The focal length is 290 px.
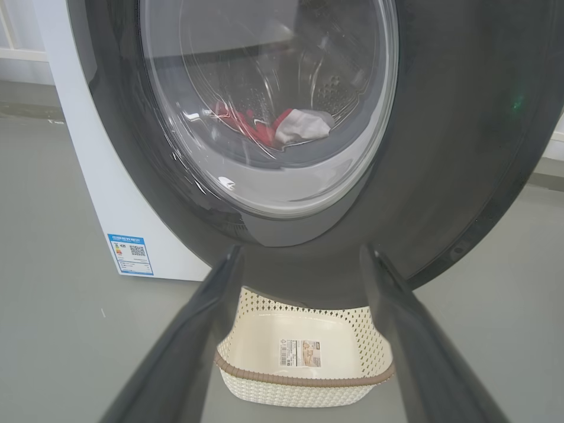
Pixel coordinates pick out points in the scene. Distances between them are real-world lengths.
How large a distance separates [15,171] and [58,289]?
613 millimetres

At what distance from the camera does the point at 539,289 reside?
0.77m

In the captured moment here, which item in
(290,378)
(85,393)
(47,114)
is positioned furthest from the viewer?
(47,114)

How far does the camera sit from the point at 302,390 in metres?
0.38

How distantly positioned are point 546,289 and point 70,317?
1222 mm

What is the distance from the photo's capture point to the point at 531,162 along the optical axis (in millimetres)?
160

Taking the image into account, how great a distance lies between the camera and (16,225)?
78.6 centimetres

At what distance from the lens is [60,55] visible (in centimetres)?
39.8

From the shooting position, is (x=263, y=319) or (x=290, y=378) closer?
(x=290, y=378)

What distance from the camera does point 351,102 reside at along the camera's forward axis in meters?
0.46

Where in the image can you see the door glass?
[279,128]

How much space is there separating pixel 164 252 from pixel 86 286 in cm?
21.4

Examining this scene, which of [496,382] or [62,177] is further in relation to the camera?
[62,177]

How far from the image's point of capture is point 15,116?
4.274ft

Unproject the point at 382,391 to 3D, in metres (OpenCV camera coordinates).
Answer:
(0.190, 0.343, 0.510)

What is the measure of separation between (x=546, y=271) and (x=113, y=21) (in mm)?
1220

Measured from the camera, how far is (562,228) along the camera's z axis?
1.06 meters

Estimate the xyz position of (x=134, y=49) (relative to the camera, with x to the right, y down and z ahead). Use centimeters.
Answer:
(-18.2, -20.0, 37.2)
